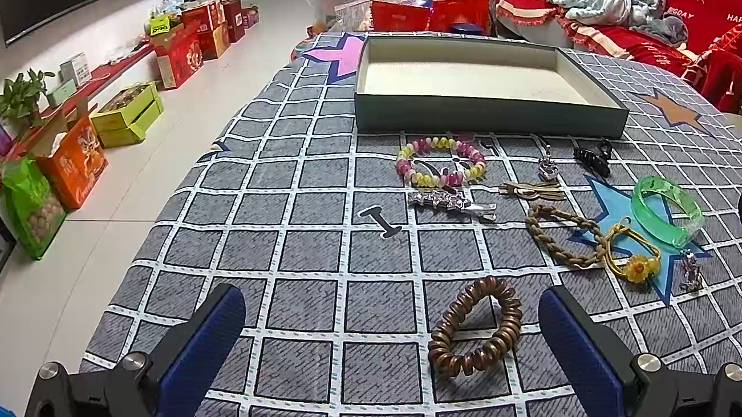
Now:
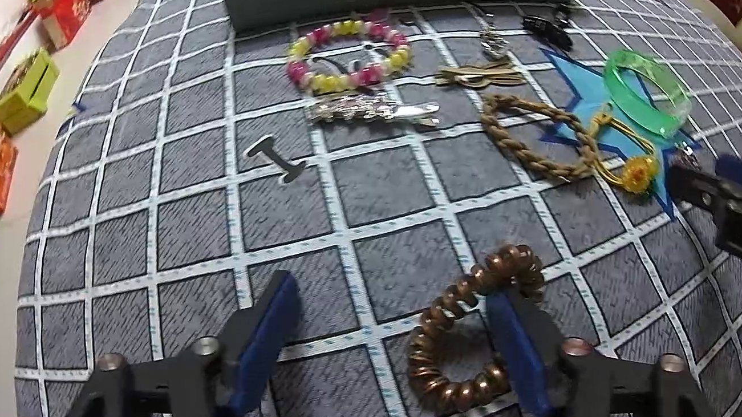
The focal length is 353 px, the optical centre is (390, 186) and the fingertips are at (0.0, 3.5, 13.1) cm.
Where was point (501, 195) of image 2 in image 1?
[530, 270]
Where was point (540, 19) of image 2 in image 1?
[588, 151]
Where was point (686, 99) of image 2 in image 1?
[704, 218]
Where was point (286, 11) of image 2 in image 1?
[399, 121]
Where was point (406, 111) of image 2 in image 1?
[475, 207]
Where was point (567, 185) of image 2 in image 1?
[581, 271]
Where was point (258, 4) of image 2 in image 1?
[379, 112]
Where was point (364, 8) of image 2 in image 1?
[457, 129]
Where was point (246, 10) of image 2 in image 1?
[369, 115]
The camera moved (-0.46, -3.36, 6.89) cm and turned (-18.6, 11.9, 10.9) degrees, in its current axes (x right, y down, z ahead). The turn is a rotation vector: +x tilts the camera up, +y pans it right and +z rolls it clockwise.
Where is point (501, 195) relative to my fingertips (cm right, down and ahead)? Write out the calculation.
Same point in image 1: (530, 270)
Lens distortion: too large to triangulate
Depth ≈ 14.9 cm
Right of the camera = (x - centre x) * depth / focal length = (501 - 390) * 14.9 / 353 = 4.7 cm
Down from the camera = (y - centre y) * depth / focal length = (195 - 186) * 14.9 / 353 = 0.4 cm
Offset = (right, down, depth) - fingertips = (4.7, 0.4, 14.9) - (0.0, 3.5, 13.1) = (4.7, -3.1, 1.8) cm
Between the fingers? no
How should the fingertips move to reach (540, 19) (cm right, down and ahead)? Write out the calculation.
Same point in image 1: (588, 151)
Lens distortion: too large to triangulate
Depth ≈ 21.8 cm
Right of the camera ≈ 10.8 cm
Down from the camera ≈ -12.1 cm
Offset = (right, down, depth) - fingertips = (10.8, -12.1, 21.8) - (0.0, 3.5, 13.1) = (10.8, -15.6, 8.7) cm
Between the fingers? no
